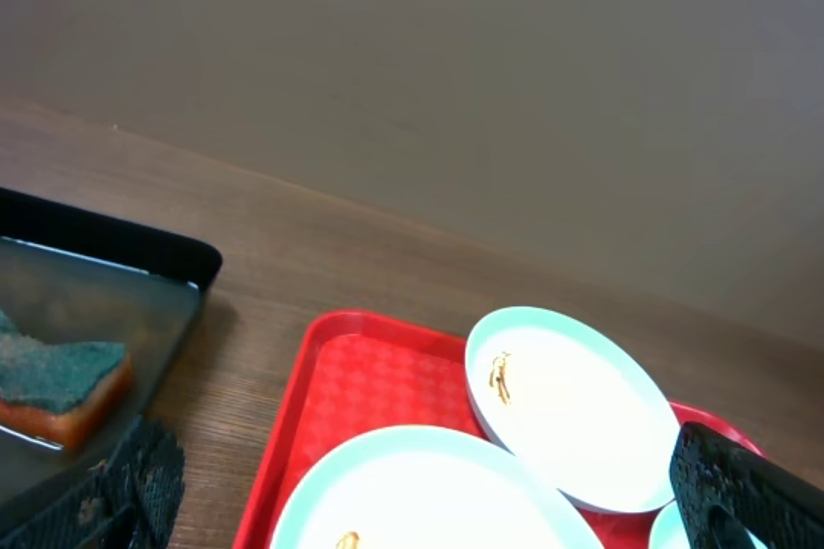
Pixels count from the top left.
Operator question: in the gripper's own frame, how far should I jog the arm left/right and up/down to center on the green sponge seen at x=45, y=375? 18.0 centimetres to the left, 7.2 centimetres down
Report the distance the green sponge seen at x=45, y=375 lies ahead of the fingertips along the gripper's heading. approximately 11.6 centimetres
